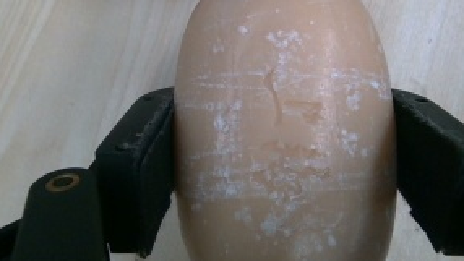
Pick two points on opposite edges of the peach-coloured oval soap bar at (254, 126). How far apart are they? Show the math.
Physical size ≈ 5.1 cm
Opposite edges: (176, 126), (393, 126)
Apparent size = 393 - 176 = 217 px
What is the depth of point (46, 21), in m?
0.147
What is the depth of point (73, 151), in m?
0.141
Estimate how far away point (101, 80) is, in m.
0.144
